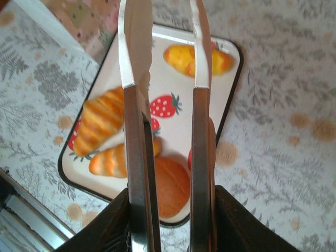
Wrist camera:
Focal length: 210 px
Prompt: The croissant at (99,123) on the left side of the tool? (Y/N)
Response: Y

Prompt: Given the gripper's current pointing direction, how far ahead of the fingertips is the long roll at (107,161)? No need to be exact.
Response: ~8 inches

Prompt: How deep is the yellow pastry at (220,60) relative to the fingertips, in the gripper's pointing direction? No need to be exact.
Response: ~12 inches

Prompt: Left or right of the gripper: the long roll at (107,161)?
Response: left

